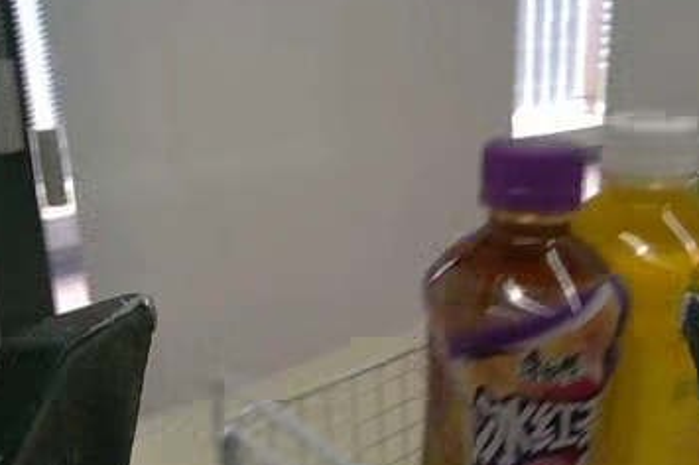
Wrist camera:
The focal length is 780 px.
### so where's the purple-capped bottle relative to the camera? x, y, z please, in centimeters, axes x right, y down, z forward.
(4.5, 1.6, 20.7)

